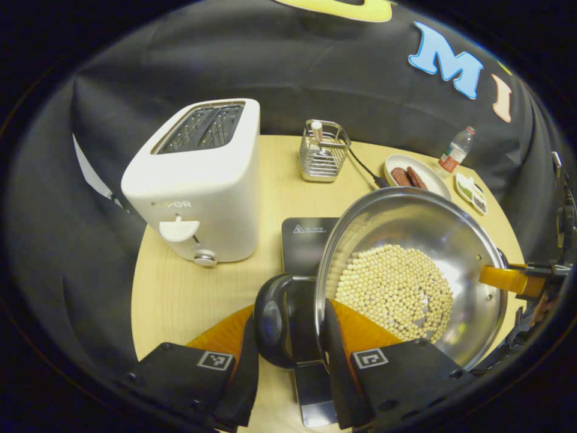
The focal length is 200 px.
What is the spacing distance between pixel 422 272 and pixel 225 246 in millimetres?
267

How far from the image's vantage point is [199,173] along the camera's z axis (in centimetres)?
12.8

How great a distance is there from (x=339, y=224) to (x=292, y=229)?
8.8 cm

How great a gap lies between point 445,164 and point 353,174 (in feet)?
1.164

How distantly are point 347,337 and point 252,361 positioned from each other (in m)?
0.053

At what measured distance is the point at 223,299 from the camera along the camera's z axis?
0.222 m

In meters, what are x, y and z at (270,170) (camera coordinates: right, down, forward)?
(-0.037, -0.106, 0.379)

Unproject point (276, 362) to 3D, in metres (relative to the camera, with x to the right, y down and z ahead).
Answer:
(-0.008, 0.105, 0.089)

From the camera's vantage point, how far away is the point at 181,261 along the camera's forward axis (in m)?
0.244

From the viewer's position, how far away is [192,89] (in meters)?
0.301

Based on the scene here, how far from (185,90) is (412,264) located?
574 mm

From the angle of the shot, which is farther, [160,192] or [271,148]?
[271,148]

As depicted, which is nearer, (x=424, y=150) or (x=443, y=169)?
(x=443, y=169)

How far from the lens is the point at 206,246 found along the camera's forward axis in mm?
198

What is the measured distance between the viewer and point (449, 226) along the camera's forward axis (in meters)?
0.211

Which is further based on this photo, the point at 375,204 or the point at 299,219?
the point at 299,219

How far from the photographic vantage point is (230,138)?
0.540 feet

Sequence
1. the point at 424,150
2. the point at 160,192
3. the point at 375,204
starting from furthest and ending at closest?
the point at 424,150 > the point at 375,204 > the point at 160,192

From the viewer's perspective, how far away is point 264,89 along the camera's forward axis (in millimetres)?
342

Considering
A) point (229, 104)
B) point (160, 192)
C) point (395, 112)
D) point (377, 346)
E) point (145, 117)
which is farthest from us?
point (395, 112)

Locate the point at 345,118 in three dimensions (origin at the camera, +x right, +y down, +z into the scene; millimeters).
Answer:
(152, -297, 434)

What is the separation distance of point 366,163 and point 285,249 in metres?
0.354

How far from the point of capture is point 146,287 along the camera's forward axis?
209 mm
